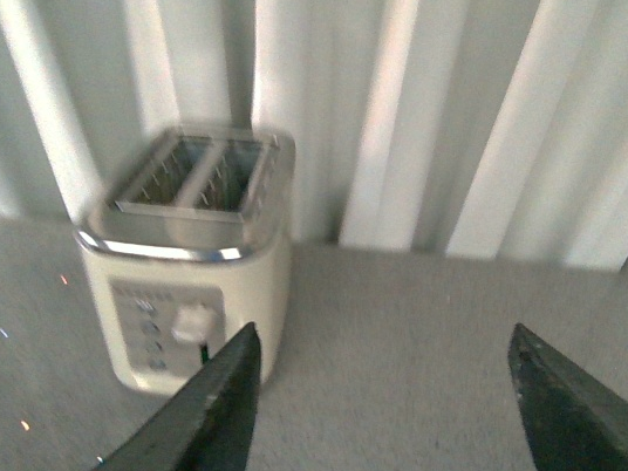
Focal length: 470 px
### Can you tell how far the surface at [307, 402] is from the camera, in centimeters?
The camera sees the surface at [307, 402] at a depth of 44.5 centimeters.

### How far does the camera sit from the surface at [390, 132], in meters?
Relative to the camera, the surface at [390, 132] sits at a depth of 0.548 meters.

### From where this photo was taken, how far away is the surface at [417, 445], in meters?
The z-distance from the camera to the surface at [417, 445] is 0.411 meters.

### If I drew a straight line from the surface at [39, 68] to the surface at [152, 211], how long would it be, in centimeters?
The Euclidean distance from the surface at [39, 68] to the surface at [152, 211] measures 29.9 centimeters.

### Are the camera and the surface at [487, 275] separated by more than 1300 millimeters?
Nope.

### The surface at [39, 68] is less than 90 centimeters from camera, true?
Yep.

